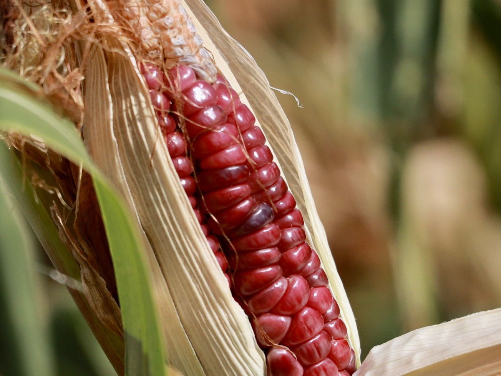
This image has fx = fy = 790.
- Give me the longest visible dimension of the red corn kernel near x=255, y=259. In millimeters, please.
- 12 mm
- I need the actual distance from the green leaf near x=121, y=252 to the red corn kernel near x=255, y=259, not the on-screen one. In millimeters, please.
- 43 mm
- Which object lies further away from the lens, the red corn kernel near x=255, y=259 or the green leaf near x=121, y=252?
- the red corn kernel
